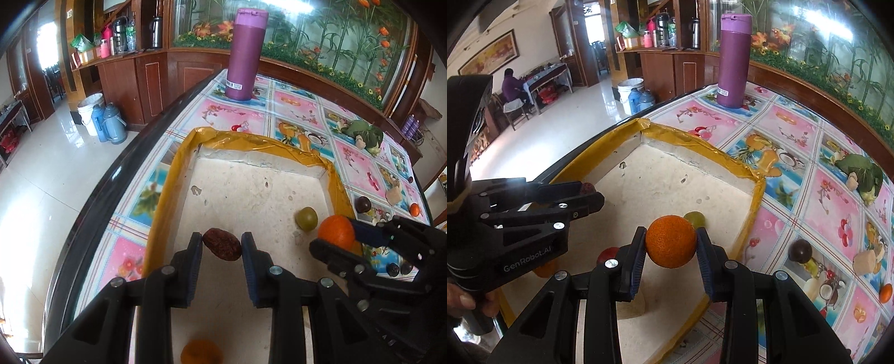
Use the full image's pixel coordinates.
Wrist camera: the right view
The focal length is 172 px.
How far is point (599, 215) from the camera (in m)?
0.185
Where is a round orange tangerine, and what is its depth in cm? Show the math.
Position in the image: (671, 241)
Edge pixels: (645, 241), (696, 241)
Apparent size = 696 − 645 = 51 px
Actual size ≈ 3.1 cm
Depth = focal length × actual size / apparent size = 172 × 3.1 / 51 = 10.5 cm
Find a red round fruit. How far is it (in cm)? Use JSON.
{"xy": [608, 254], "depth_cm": 13.3}
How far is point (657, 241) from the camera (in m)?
0.098
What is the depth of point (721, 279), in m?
0.068
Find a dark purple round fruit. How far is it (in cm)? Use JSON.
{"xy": [799, 250], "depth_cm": 12.6}
